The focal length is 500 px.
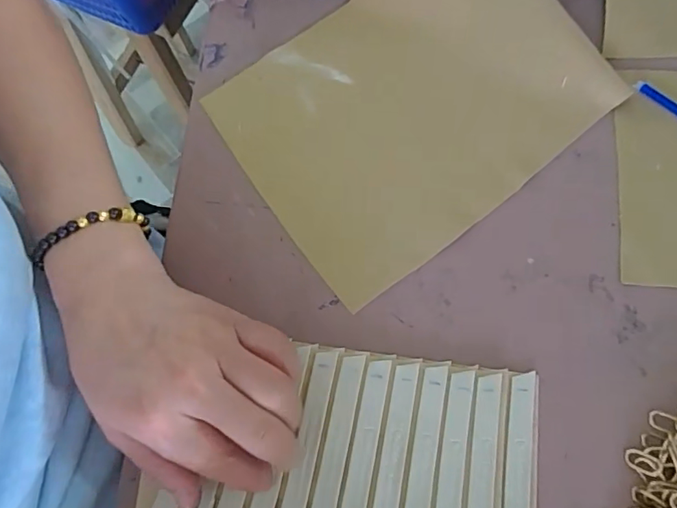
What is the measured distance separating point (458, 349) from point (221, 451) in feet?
0.464

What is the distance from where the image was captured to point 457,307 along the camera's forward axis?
296 mm

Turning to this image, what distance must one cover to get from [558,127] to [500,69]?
2.08 inches

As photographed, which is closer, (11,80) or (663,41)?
(11,80)

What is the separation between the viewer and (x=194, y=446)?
0.750ft

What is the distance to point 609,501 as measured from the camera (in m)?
0.255

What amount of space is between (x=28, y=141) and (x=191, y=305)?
0.131 m

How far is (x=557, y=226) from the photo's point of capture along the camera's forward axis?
0.304 meters

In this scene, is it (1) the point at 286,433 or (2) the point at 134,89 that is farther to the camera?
(2) the point at 134,89

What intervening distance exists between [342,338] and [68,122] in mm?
205

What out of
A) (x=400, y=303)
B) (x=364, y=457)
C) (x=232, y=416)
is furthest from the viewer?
(x=400, y=303)

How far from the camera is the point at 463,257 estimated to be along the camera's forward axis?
0.303m

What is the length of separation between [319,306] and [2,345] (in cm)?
15.7

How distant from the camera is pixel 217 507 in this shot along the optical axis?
0.864 ft

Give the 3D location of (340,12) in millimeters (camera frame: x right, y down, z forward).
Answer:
(2, -171, 361)

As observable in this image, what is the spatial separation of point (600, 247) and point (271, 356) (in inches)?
8.11

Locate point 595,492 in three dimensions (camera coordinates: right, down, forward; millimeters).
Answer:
(137, 126, 257)

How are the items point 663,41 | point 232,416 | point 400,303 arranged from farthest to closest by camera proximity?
point 663,41
point 400,303
point 232,416

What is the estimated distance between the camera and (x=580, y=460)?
262 mm

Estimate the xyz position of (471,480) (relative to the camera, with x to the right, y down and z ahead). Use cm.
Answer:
(7.1, 12.1, 26.0)

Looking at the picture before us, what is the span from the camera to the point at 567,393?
27.4 centimetres

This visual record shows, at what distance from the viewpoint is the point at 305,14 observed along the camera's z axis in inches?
14.44

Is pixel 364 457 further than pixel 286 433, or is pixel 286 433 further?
pixel 364 457
